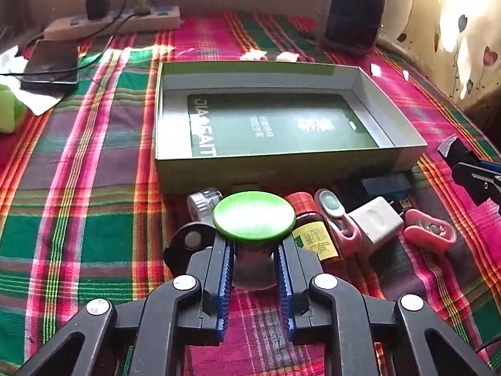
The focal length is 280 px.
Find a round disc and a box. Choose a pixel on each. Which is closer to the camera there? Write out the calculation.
Round disc: at (244, 215), depth ≈ 10.9 cm
Box: at (231, 122), depth ≈ 27.3 cm
Compare the depths: 10.9 < 27.3
Answer: round disc
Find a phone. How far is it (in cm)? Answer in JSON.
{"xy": [49, 55], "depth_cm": 30.7}
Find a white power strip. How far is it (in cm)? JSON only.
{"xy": [165, 18], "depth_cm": 43.4}
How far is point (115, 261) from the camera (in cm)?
15.9
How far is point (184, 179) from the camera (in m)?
0.195
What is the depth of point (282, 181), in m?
0.219
